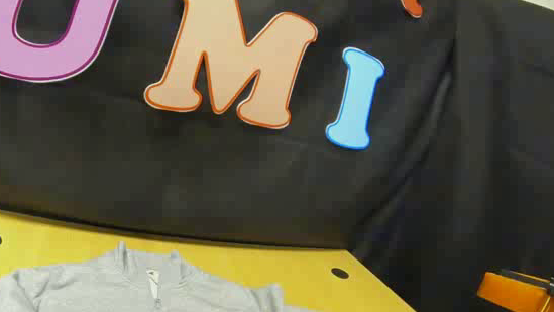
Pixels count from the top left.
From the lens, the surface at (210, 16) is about 22 in away.
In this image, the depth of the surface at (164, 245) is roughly 25 in.
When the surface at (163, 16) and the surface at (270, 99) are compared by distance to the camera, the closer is the surface at (163, 16).
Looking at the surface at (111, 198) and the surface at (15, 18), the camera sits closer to the surface at (15, 18).
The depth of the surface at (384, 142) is 35 in.
